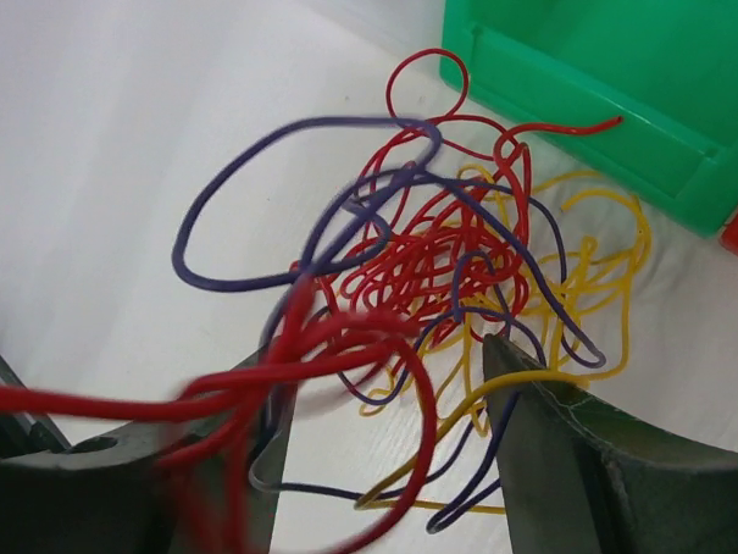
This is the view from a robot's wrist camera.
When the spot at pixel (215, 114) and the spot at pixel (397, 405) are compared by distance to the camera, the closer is the spot at pixel (397, 405).
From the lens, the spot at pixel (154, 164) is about 0.34 m away.
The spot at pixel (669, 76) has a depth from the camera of 0.20 m.
